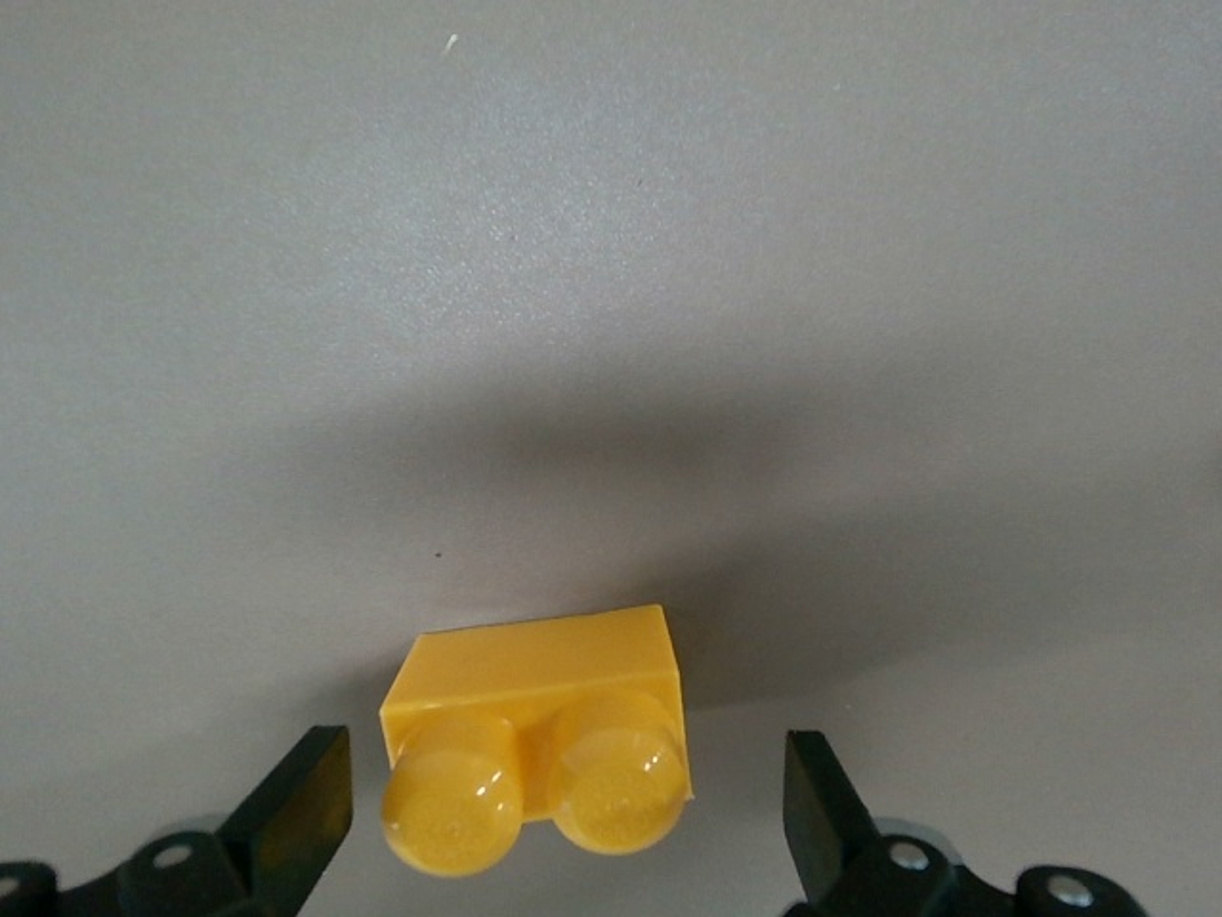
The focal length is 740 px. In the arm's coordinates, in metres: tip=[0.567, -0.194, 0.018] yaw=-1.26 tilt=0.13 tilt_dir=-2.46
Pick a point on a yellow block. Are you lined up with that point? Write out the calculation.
Yellow block: pixel (537, 742)
Going straight down, the gripper lands at: (570, 746)
Offset right in the picture ≈ -0.007 m
Offset up in the picture ≈ 0.008 m
Picture right, in the arm's axes = (cos(yaw), sin(yaw)) = (cos(-1.26), sin(-1.26)) = (0.306, -0.952)
Picture up, in the arm's axes = (-sin(yaw), cos(yaw)) = (0.952, 0.306)
Move = offset right × picture right + offset up × picture up = -0.007 × (0.306, -0.952) + 0.008 × (0.952, 0.306) = (0.005, 0.009) m
New position = tip + move = (0.567, -0.194) + (0.005, 0.009) = (0.572, -0.185) m
Length of the move = √(0.005² + 0.009²) = 0.010 m
Lined up (within 0.02 m)? 0.010 < 0.02, so yes
